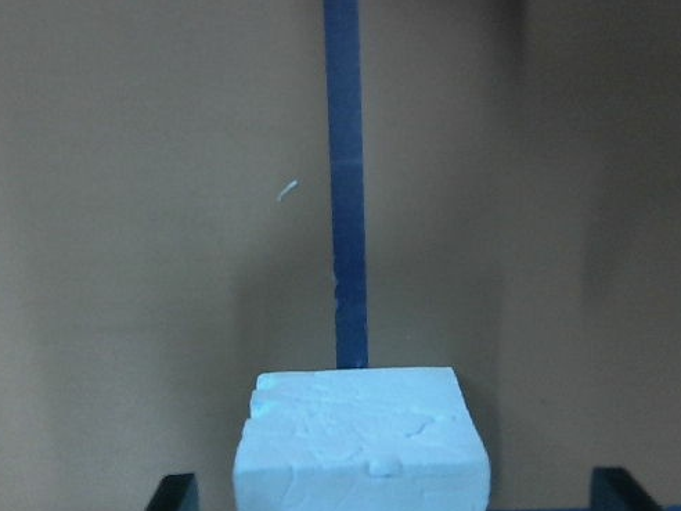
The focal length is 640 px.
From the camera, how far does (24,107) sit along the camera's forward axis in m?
0.188

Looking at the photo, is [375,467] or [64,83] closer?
[375,467]

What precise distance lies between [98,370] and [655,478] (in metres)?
0.184

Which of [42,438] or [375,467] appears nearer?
[375,467]

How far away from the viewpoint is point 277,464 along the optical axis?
14.8 cm

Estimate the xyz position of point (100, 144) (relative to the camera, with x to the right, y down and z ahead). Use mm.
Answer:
(-71, -33, 190)

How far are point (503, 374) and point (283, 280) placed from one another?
76 mm

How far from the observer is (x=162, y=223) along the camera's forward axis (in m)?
0.194

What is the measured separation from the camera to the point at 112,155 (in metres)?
0.190

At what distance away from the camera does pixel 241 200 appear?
0.193 meters

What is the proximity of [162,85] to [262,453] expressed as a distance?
107 mm

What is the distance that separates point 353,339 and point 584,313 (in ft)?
0.236

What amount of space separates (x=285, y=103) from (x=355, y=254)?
0.049 meters

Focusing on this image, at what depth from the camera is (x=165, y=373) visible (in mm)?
204

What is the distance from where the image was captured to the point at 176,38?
0.602 feet

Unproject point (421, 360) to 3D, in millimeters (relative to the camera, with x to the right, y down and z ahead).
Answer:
(26, 33, 203)

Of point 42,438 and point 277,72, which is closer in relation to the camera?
point 277,72

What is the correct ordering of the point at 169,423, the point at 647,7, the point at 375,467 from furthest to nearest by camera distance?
the point at 169,423, the point at 647,7, the point at 375,467

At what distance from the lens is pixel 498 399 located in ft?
0.672

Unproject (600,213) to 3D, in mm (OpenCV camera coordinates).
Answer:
(78, -12, 193)

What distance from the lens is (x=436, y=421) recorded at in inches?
6.58

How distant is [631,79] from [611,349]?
3.22 inches

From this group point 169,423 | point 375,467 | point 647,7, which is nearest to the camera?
point 375,467
